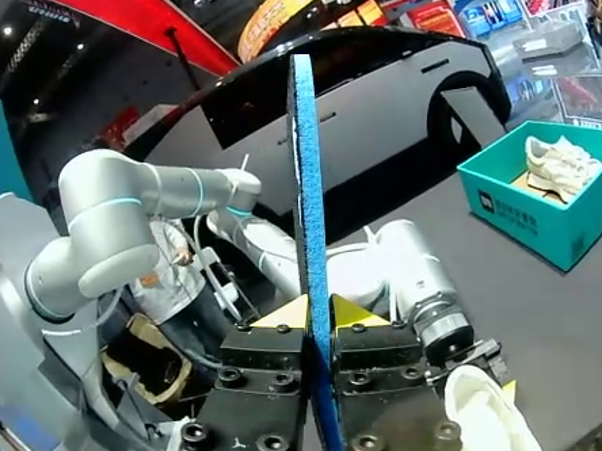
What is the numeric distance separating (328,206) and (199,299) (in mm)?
1675

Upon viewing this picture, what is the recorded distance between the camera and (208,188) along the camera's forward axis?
1.817 feet

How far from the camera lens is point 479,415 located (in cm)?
24.8

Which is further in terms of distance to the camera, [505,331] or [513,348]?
[505,331]

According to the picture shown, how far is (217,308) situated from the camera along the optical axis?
1.492m

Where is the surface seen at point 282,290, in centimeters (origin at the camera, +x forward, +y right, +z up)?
(57.4, -3.8, -13.2)

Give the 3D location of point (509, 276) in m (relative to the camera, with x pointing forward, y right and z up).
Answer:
(0.441, 0.394, -0.112)

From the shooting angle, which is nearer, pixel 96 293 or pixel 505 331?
pixel 96 293

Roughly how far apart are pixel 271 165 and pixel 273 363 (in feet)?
8.684

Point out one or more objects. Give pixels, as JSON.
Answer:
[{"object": "shoe", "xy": [491, 424]}, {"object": "insole", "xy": [312, 289]}]

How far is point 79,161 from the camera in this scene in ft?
0.972

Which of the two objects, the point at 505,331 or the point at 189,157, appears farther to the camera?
the point at 189,157

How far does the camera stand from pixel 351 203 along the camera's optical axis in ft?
9.049

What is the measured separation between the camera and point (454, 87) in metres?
2.308

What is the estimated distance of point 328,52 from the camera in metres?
2.250

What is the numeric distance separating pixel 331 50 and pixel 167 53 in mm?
4460

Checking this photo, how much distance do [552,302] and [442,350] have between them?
0.793ft

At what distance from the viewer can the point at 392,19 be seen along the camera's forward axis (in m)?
4.812
